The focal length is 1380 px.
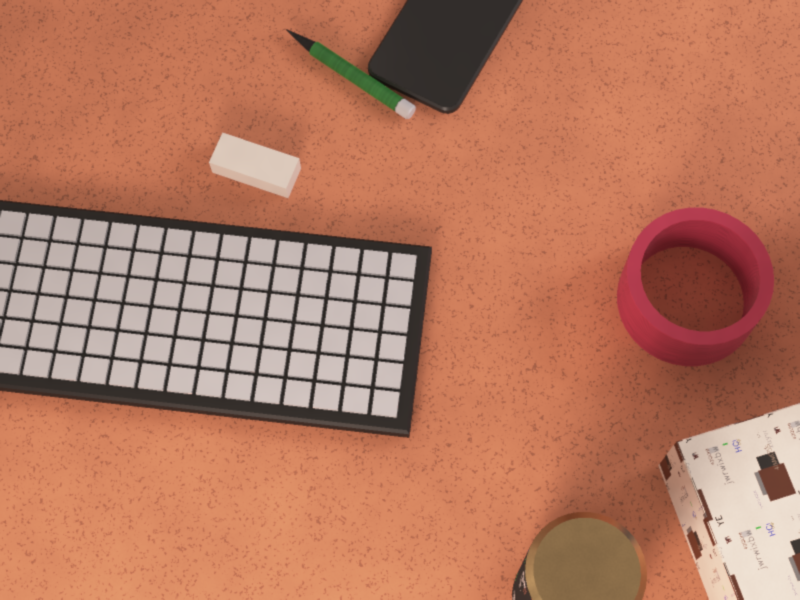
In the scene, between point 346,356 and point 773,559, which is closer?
point 773,559

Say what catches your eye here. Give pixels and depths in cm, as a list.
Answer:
- keyboard [211, 318]: 90.8 cm
- block [255, 165]: 94.4 cm

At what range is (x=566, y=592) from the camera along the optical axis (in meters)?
0.743

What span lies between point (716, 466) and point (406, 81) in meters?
0.347

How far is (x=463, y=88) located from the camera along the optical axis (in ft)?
3.187

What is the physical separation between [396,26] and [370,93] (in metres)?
0.056

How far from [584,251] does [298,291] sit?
0.642 ft

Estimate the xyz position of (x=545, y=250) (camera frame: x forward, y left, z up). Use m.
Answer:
(0.939, -0.099, 0.034)

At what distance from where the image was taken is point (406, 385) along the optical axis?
89.4cm

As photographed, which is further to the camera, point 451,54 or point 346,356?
point 451,54

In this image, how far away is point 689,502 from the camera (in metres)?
0.838

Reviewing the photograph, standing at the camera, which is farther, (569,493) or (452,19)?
(452,19)

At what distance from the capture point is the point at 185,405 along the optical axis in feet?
2.926

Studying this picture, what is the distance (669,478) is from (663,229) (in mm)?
159

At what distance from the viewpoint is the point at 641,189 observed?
37.53 inches

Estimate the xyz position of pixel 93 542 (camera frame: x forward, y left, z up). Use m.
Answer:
(0.877, 0.194, -0.154)

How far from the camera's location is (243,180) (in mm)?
954

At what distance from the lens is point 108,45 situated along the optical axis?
99.5cm
